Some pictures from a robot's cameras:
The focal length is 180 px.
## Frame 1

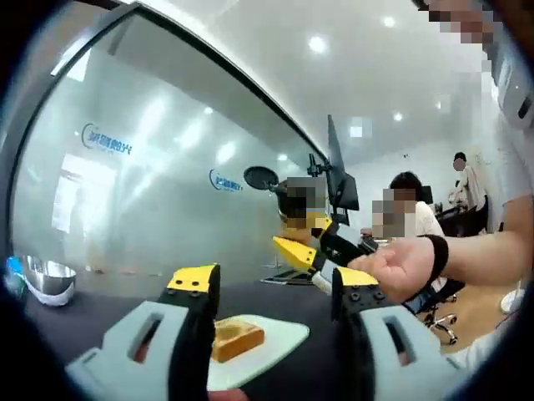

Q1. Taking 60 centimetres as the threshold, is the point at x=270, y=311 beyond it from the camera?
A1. no

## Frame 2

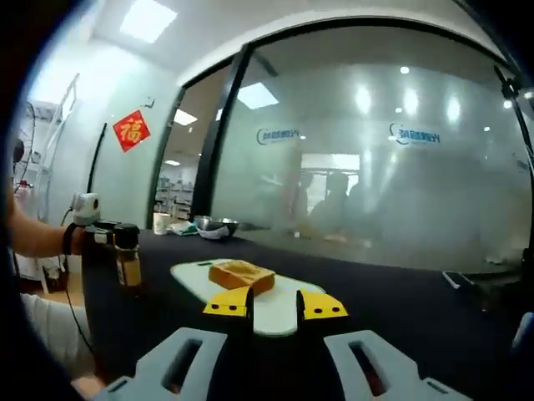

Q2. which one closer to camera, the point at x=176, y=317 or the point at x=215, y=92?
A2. point at x=176, y=317

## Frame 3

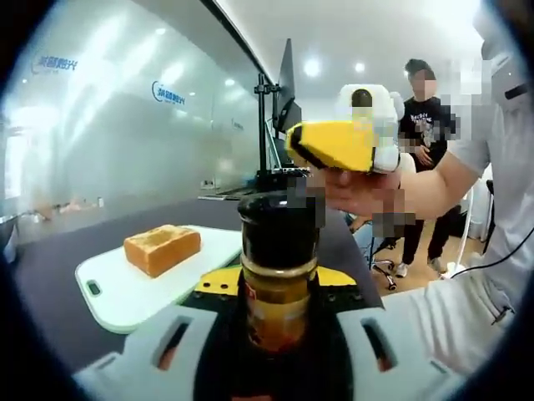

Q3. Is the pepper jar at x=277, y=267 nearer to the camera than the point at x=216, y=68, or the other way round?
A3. pepper jar at x=277, y=267

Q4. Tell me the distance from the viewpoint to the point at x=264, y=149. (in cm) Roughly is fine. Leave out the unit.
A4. 97

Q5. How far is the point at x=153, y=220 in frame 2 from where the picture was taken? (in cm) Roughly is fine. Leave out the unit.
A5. 156

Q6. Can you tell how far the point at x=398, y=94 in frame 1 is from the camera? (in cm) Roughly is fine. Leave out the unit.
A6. 151

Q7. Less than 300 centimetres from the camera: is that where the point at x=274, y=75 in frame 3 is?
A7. yes

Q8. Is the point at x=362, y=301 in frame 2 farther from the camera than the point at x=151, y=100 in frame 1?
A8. no

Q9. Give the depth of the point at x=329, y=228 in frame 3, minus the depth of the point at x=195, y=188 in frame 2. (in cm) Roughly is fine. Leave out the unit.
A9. -71

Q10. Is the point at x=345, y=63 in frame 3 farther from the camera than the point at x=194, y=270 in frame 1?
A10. yes

